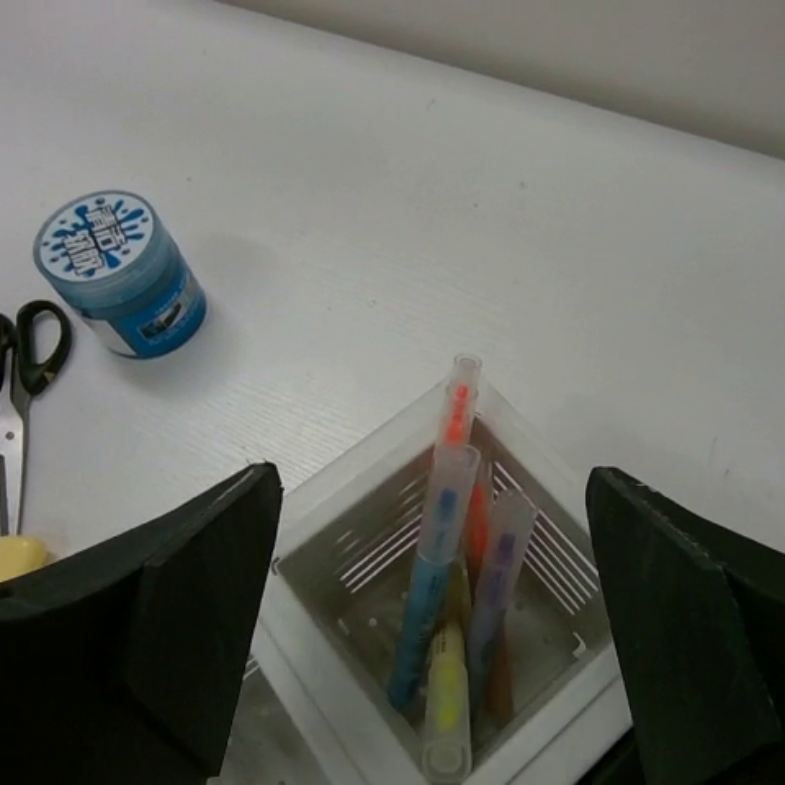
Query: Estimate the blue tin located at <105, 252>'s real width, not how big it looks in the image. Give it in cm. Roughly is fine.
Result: 6 cm
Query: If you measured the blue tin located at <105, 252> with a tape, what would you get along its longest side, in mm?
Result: Best guess, 92 mm.
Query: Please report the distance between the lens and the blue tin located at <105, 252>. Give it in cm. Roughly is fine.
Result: Approximately 32 cm.
